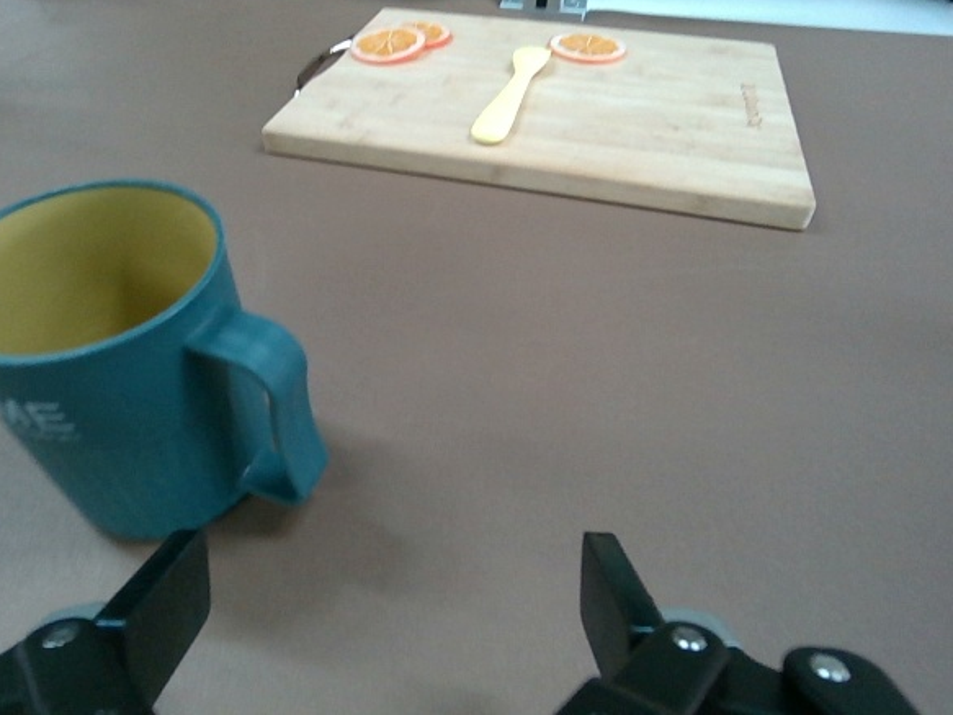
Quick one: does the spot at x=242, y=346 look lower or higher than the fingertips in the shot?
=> higher
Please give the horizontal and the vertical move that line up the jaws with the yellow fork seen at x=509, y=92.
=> 2.3 in right, 7.8 in up
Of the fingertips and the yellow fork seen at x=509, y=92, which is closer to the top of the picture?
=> the yellow fork seen at x=509, y=92
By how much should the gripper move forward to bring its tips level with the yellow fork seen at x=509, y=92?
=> 11.0 in
